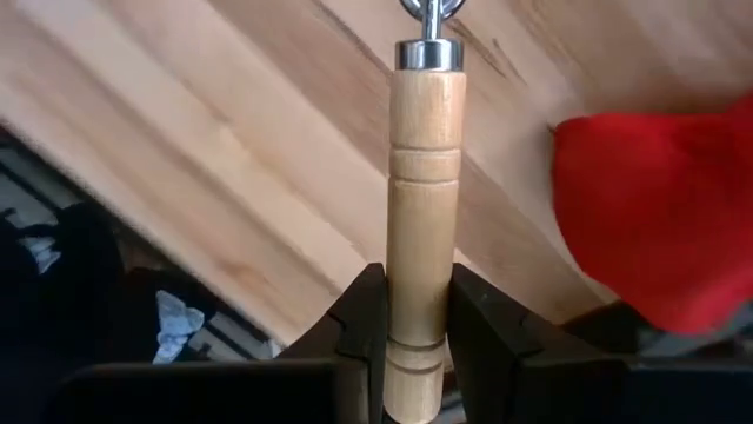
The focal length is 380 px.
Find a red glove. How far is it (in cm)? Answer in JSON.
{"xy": [659, 212], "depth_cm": 13.8}
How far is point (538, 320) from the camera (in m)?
0.07
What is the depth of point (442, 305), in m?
0.09
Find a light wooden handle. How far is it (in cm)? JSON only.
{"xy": [420, 212], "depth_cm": 8.6}
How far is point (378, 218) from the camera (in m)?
0.23
